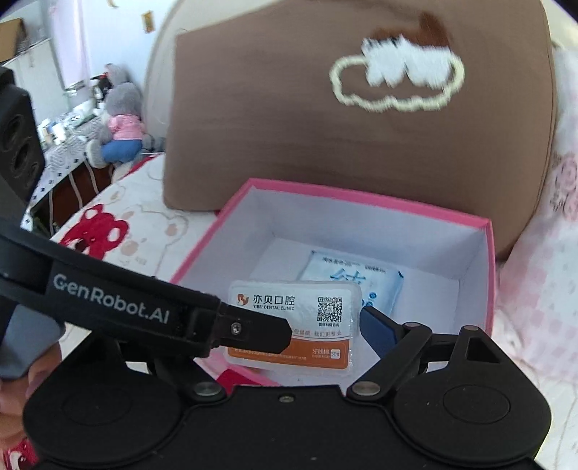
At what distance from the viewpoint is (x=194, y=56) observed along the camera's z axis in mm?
373

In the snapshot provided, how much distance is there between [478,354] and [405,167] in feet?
0.772

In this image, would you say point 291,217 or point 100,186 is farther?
point 100,186

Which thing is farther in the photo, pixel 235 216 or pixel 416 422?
pixel 235 216

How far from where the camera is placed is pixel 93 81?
90.7cm

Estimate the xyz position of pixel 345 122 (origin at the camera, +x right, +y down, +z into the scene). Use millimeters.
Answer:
(66, -144, 272)

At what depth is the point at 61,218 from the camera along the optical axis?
82.9 cm

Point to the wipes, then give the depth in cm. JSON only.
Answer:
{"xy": [382, 284], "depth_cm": 28.7}

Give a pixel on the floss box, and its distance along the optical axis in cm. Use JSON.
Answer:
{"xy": [293, 311], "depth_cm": 14.4}

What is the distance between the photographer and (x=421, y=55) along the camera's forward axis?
188 mm

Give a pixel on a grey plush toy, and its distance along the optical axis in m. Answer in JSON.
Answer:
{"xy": [120, 119], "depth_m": 0.796}

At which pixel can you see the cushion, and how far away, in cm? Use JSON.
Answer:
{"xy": [325, 145], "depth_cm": 29.7}

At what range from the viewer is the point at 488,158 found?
0.665 ft

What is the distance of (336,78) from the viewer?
10.10 inches

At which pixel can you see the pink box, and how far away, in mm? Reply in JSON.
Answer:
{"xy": [490, 275], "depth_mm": 182}

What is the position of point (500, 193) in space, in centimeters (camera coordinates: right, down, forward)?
(22.9, -6.2, 21.5)

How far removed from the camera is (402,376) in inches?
2.39

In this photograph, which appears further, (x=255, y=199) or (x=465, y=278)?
(x=255, y=199)

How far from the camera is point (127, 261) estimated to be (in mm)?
435

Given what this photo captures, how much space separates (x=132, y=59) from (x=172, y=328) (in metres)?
1.180

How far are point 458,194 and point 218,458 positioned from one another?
0.301 m

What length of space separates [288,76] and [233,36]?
0.152m
